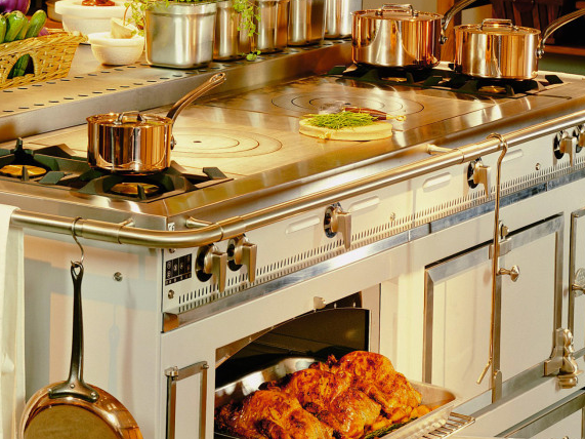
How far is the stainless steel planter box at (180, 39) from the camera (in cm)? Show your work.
Edges: (145, 34), (215, 34)
True size: about 16.1 cm
Size in the image = 215 - 145 = 70 px
Focal length: about 1680 px
Distance from the camera = focal length * true size / size in the image = 1680 * 16.1 / 70 = 386.4 cm
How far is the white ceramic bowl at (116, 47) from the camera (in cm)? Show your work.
Edges: (88, 43), (144, 48)
True size: about 13.5 cm
Size in the image = sqrt((144 - 88)^2 + (48 - 43)^2) = 56 px
Distance from the camera = focal length * true size / size in the image = 1680 * 13.5 / 56 = 405.0 cm
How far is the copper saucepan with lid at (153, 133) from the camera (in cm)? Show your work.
Edges: (87, 125), (226, 78)
True size: about 25.9 cm
Size in the image = sqrt((226 - 87)^2 + (125 - 78)^2) = 147 px
Distance from the camera = focal length * true size / size in the image = 1680 * 25.9 / 147 = 296.0 cm
